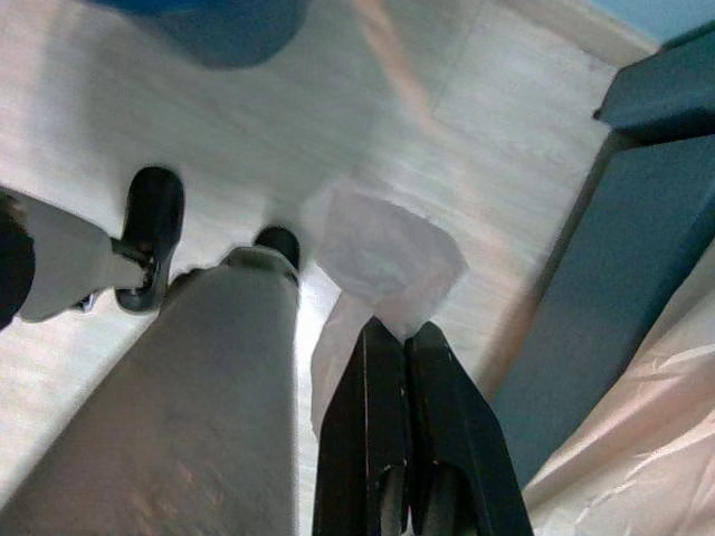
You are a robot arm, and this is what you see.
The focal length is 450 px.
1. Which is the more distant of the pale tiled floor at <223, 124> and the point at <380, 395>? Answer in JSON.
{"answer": "pale tiled floor at <223, 124>"}
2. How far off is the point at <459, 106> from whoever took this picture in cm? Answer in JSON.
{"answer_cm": 60.5}
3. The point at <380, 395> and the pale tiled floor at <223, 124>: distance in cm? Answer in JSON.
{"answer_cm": 55.4}
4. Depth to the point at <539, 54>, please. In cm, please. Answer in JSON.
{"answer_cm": 61.2}
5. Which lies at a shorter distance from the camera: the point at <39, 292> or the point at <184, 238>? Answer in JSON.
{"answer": "point at <39, 292>"}
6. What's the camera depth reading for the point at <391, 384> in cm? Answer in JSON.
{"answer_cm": 7.5}
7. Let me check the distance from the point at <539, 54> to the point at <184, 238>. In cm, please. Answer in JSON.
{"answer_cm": 53.2}
